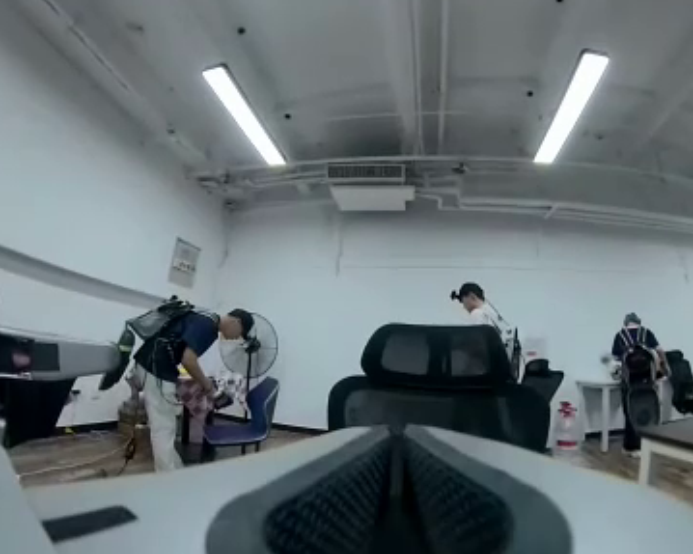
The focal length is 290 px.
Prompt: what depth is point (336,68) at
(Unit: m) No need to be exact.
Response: approximately 2.4 m

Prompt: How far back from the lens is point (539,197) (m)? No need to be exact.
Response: approximately 3.1 m

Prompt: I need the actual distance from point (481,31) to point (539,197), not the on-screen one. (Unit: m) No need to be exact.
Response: approximately 2.2 m

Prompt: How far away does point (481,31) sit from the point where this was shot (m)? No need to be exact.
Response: approximately 1.9 m

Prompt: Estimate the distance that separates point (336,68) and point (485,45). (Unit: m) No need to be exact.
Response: approximately 1.3 m

